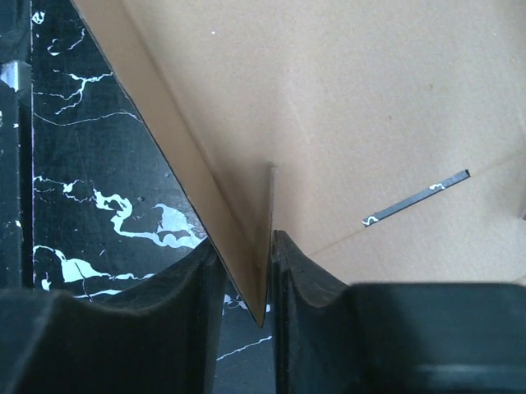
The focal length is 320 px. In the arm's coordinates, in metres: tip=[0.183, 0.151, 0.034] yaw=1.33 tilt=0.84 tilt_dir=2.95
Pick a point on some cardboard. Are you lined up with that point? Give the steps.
Cardboard: pixel (371, 100)
Where the gripper would land, going straight down: (248, 231)
Offset right in the image ≈ 0.060 m
Offset up in the image ≈ 0.065 m
Image right, in the arm's axes = (cos(yaw), sin(yaw)) = (cos(1.33), sin(1.33)) = (0.238, 0.971)
Image up, in the arm's axes = (-sin(yaw), cos(yaw)) = (-0.971, 0.238)
Move = offset right × image right + offset up × image up = 0.060 × (0.238, 0.971) + 0.065 × (-0.971, 0.238) = (-0.049, 0.074) m
Goal = tip + move = (0.183, 0.151) + (-0.049, 0.074) = (0.134, 0.225) m
Distance to move = √((-0.049)² + 0.074²) = 0.089 m
Lined up (within 0.02 m)? 0.089 ≥ 0.02, so no
